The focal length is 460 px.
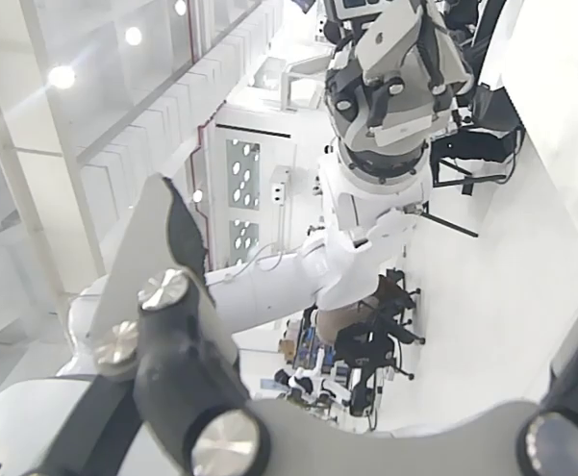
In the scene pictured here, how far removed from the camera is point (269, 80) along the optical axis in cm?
597.4

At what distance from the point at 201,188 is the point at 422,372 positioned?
396.7 centimetres

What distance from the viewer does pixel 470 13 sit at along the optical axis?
2.26m

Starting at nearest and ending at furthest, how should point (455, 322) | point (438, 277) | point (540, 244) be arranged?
1. point (540, 244)
2. point (455, 322)
3. point (438, 277)

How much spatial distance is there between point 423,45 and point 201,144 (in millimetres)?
6311

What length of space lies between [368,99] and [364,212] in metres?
0.16

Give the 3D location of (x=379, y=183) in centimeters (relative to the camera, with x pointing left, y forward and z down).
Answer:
(-7.3, 33.2, -4.4)

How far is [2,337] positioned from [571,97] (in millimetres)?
6589

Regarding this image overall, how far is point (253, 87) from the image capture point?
593.8cm

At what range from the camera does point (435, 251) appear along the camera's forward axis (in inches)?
150.20

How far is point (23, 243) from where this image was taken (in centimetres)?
552.6

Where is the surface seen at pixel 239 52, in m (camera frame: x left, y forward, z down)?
(0.635, 6.015, -2.604)

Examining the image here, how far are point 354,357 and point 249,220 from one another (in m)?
3.01

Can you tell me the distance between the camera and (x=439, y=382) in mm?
3264

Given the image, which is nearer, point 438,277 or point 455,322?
point 455,322

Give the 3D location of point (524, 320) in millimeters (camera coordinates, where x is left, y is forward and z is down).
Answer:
(-1110, 1927, 392)

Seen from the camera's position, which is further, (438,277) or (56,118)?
(56,118)

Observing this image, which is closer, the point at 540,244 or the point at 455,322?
the point at 540,244

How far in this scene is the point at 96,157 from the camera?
5.45 metres

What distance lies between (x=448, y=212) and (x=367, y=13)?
11.091 feet

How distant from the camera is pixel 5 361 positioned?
5811mm

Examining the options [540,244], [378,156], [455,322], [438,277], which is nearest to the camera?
[378,156]

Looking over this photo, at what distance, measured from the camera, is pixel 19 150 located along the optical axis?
198.40 inches
